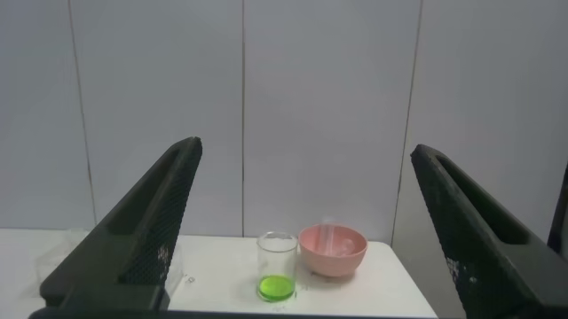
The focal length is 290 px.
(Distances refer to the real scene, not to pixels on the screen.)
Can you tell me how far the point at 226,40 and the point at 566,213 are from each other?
0.95 m

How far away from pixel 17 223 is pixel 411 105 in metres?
1.08

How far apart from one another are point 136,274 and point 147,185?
0.094 feet

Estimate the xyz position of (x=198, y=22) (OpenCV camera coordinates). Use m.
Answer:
(-0.192, -0.322, 0.658)

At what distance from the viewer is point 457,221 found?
3.51 inches

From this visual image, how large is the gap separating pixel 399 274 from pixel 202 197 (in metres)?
0.51

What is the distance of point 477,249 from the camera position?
80 mm

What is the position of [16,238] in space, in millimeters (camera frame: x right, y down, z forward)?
(-701, 201, 753)

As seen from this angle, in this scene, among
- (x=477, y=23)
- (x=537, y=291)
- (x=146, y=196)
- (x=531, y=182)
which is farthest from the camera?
(x=531, y=182)

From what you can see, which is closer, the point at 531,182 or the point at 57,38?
the point at 57,38

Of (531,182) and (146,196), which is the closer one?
(146,196)

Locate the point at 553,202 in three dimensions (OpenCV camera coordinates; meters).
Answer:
(0.695, 0.102, 0.730)

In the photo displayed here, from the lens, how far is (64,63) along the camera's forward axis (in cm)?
68.6

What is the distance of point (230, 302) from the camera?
20.93 inches

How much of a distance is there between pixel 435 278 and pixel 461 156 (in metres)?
0.34

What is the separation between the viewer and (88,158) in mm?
737

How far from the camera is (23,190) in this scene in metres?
0.76

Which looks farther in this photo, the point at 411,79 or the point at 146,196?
the point at 411,79

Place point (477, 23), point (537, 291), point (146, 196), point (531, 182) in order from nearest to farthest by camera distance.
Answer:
point (537, 291) < point (146, 196) < point (477, 23) < point (531, 182)

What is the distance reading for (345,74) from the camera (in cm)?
67.7

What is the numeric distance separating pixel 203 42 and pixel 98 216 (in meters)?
0.54

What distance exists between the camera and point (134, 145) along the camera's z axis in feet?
2.38

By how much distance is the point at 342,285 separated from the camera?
0.59 metres
